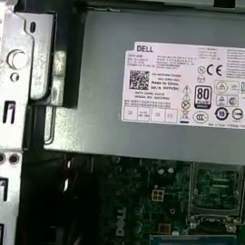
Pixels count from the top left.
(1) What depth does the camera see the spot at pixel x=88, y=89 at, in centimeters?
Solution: Looks like 19.4 centimeters.
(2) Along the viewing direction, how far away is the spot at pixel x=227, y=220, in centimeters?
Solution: 31.5 centimeters from the camera.
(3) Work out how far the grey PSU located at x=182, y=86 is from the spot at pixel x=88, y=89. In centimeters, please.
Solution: They're about 5.0 centimeters apart.
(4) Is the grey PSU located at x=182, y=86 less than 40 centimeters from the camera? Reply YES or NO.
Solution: YES.
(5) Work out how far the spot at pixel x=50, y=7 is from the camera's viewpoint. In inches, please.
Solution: It's about 7.4 inches away.
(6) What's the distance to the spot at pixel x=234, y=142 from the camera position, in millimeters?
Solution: About 182 millimeters from the camera.
